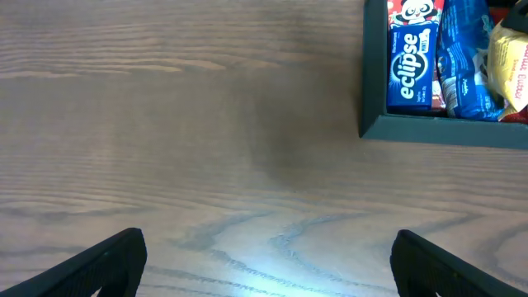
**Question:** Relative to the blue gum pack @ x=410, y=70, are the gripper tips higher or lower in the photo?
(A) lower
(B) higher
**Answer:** A

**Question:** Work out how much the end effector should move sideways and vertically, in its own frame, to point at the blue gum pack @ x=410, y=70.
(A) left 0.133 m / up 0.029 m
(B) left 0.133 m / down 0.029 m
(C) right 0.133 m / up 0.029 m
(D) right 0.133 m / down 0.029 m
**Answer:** C

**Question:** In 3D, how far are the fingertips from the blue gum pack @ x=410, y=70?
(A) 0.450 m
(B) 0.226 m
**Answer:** B

